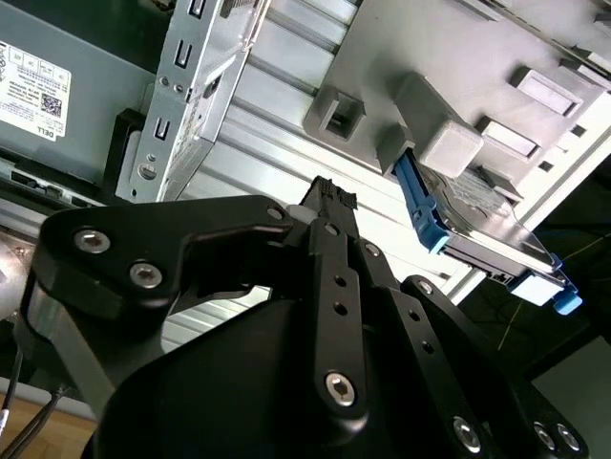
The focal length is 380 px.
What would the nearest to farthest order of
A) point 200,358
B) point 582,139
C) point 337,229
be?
point 200,358 < point 337,229 < point 582,139

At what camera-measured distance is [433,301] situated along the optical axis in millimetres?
112

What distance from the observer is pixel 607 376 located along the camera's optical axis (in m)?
1.48

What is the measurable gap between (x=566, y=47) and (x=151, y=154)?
32.3 cm

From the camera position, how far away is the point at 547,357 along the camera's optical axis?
67.04 inches

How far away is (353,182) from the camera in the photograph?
0.39 metres

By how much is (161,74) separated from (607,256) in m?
1.72

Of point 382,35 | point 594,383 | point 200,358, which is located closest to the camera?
point 200,358

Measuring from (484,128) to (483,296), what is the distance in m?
1.38

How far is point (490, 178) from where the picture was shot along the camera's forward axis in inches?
13.44

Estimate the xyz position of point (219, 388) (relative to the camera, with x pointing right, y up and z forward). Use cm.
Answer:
(-1.4, -2.7, 6.3)

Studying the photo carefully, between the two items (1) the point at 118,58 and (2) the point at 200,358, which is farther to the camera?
(1) the point at 118,58

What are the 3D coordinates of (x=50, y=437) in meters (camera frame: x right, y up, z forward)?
(-0.652, -0.538, 0.960)

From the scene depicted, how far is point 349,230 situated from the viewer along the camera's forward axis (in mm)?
133

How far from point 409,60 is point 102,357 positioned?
323mm

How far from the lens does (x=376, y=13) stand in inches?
11.76

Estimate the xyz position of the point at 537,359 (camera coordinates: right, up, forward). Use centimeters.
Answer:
(107.4, -60.3, 171.5)

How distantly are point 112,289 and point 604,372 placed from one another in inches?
77.79

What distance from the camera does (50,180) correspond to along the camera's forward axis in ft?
0.69

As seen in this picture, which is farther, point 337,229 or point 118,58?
point 118,58

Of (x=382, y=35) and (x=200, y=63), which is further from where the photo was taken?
(x=382, y=35)

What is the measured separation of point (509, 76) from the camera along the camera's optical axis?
31.5 cm

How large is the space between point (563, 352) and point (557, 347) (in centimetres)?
3.0
